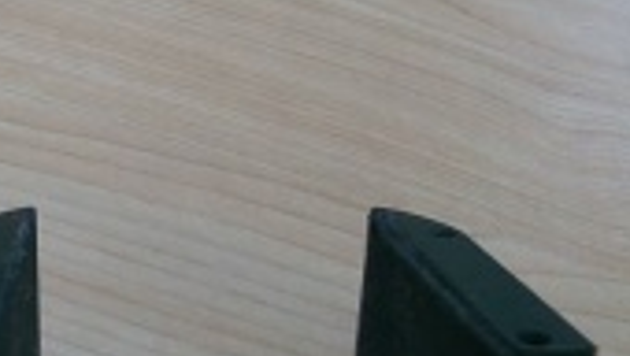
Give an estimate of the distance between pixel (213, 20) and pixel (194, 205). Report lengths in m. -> About 0.075 m.
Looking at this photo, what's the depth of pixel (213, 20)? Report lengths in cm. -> About 26.1 cm.
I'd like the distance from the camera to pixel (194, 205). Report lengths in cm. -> About 21.4 cm.
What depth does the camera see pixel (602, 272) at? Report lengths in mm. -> About 226 mm.
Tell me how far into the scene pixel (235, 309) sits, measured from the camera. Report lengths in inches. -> About 7.8 in.
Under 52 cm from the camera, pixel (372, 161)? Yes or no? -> Yes.
